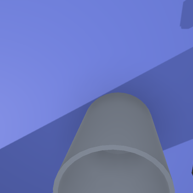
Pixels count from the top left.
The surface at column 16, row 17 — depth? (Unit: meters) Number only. 0.193
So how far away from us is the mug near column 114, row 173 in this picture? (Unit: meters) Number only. 0.188
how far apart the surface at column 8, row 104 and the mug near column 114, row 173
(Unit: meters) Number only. 0.132
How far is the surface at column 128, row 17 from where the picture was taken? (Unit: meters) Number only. 0.179
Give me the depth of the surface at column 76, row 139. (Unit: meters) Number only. 0.136
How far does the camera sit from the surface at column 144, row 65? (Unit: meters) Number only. 0.190
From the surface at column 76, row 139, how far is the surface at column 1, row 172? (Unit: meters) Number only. 0.165
